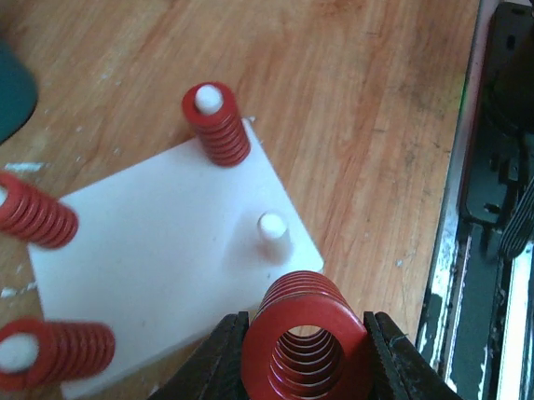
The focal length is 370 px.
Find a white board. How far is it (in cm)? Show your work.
Pixel: (164, 258)
Endpoints: (43, 314), (282, 187)
Size in the image = sqrt((282 - 43)**2 + (314 - 187)**2) = 271 px
Physical size ~ 16.0 cm
Depth = focal length * physical size / size in the image = 370 * 16.0 / 271 = 21.8 cm
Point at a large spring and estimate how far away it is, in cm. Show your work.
Pixel: (32, 216)
Endpoints: (18, 238), (43, 193)
Size in the image = sqrt((43 - 18)**2 + (238 - 193)**2) = 51 px
Physical size ~ 2.7 cm
Depth = focal length * physical size / size in the image = 370 * 2.7 / 51 = 19.6 cm
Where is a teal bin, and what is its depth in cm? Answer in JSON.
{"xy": [17, 85], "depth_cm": 25.7}
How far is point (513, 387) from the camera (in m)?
0.21
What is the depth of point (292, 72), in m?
0.29
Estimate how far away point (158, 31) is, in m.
0.31
